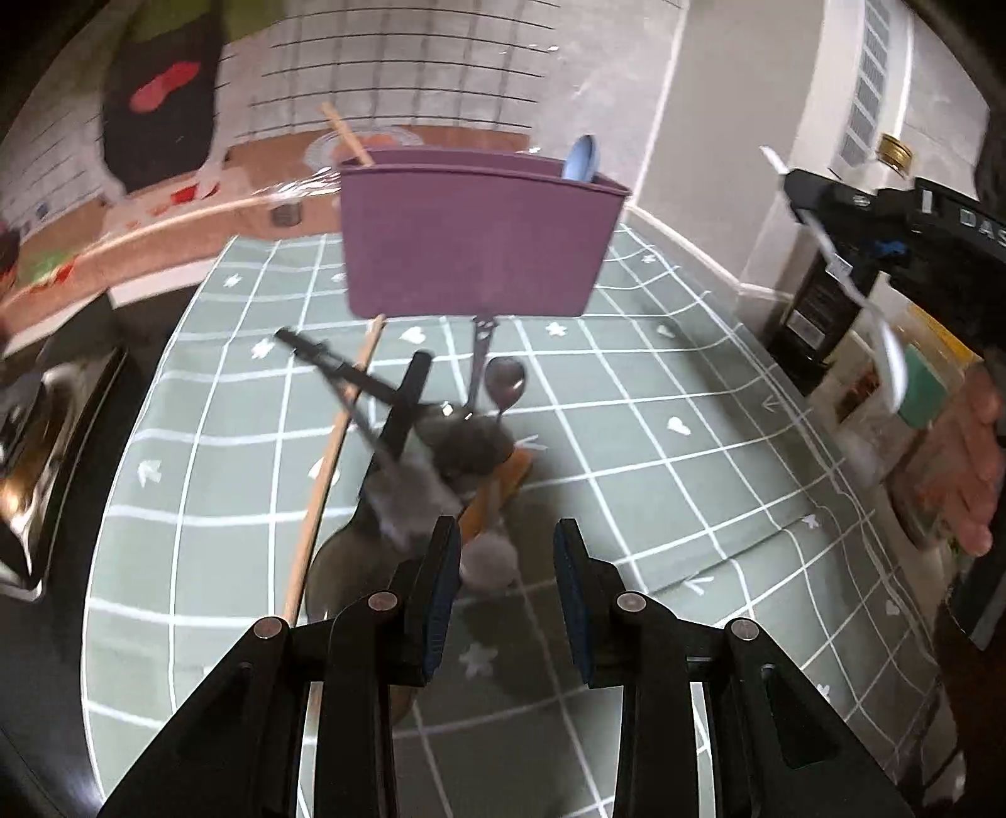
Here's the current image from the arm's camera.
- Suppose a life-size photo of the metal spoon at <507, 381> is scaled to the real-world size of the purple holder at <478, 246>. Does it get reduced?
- No.
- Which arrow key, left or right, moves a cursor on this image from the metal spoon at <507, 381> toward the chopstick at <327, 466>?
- Left.
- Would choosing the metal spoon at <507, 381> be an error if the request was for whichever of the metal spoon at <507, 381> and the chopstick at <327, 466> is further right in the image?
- No.
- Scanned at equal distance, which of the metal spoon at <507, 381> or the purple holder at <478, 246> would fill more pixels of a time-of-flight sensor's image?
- The purple holder.
